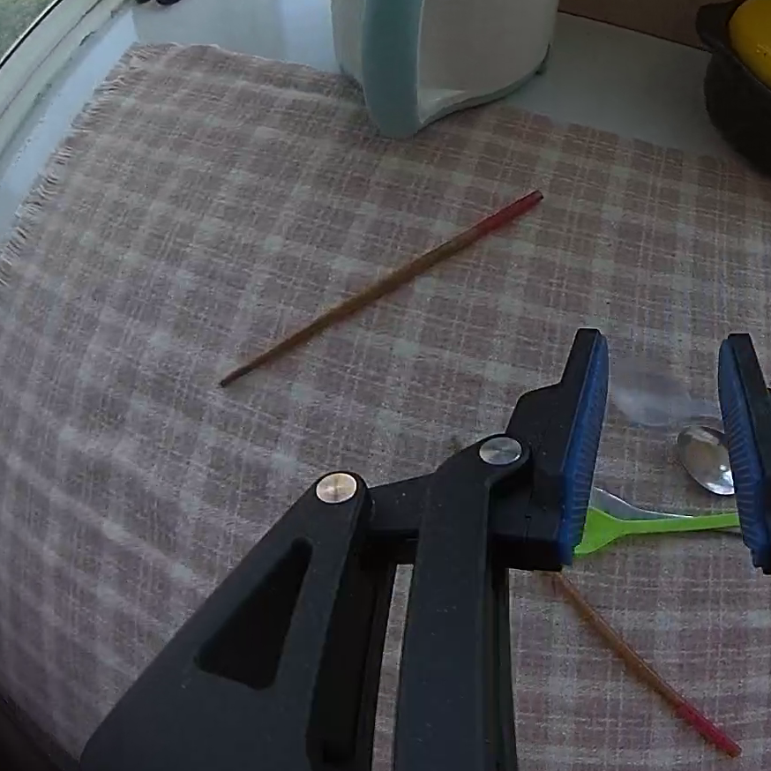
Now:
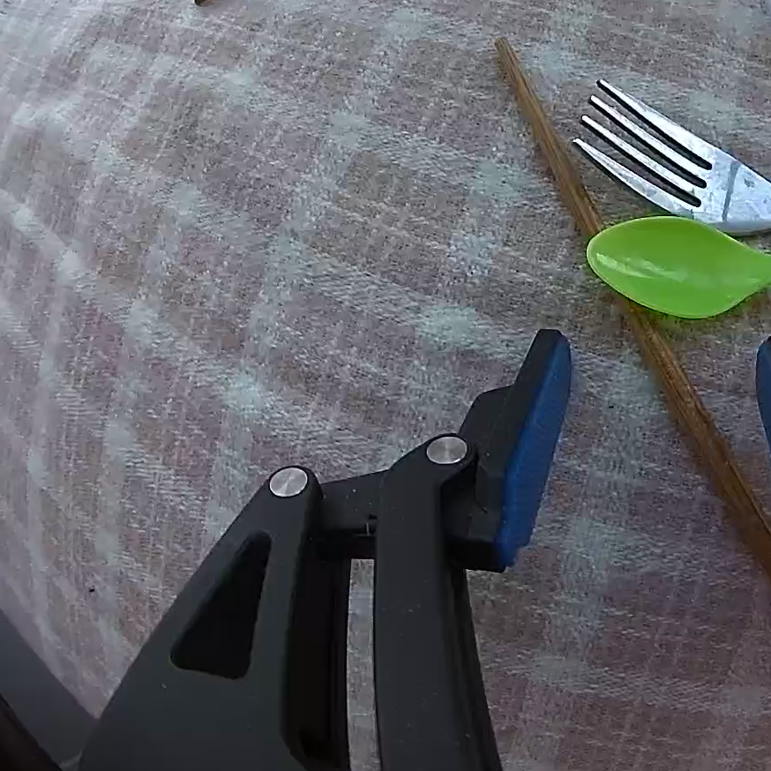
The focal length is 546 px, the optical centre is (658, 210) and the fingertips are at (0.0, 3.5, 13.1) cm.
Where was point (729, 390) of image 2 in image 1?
[615, 607]
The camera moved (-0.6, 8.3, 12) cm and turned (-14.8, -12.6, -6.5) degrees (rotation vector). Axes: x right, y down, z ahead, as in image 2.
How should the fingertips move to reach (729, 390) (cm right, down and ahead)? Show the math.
In image 1: (615, 607)
Lens distortion: too large to triangulate
Depth ≈ 12.9 cm
Right of the camera ≈ 1.8 cm
Down from the camera ≈ 4.4 cm
From the fingertips = (right, down, depth) - fingertips = (1.8, 4.4, 12.9) - (0.0, 3.5, 13.1) = (1.8, 0.9, -0.2) cm
Between the fingers? yes
